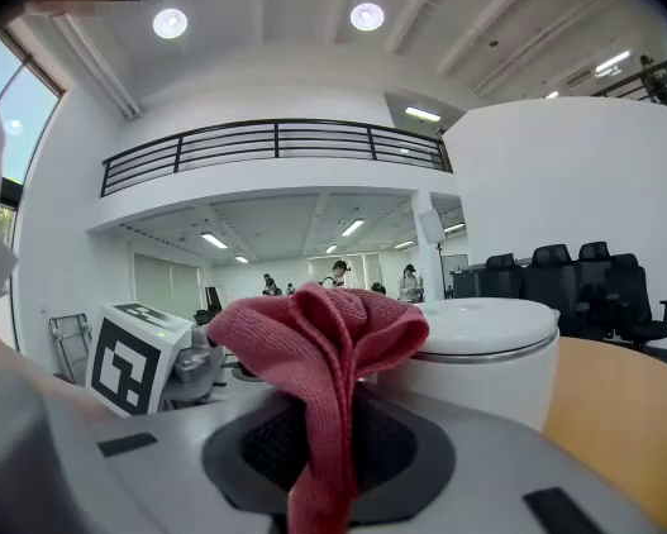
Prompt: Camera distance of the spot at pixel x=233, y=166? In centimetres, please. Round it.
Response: ~238 centimetres.

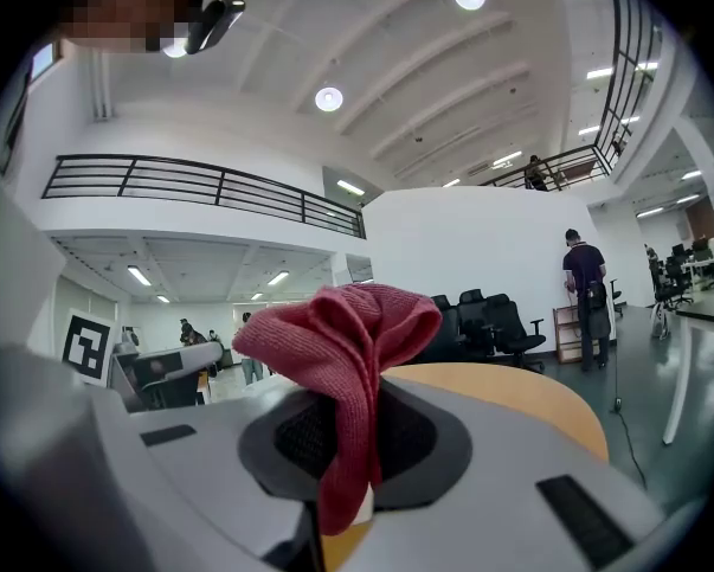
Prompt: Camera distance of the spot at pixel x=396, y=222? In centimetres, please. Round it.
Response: ~365 centimetres.

